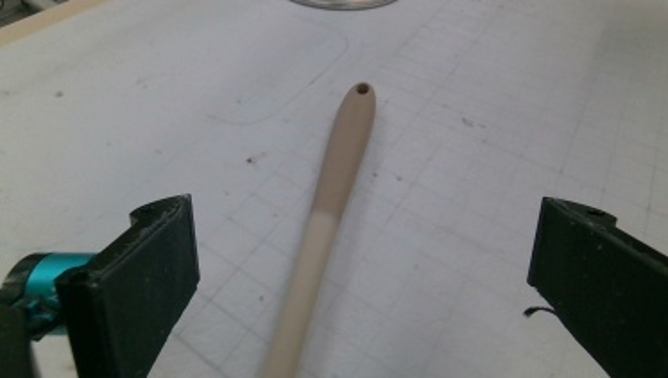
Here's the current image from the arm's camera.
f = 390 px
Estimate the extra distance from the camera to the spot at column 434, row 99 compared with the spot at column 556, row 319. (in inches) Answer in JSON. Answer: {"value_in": 4.1}
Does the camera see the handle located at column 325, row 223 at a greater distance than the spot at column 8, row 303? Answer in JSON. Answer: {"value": true}
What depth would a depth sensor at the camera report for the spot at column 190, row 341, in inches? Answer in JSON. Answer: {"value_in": 6.5}
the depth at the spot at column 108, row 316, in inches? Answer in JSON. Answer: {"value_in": 2.4}
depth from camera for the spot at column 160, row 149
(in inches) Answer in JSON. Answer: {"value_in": 9.4}
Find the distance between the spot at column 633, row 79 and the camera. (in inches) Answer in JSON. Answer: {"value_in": 12.1}
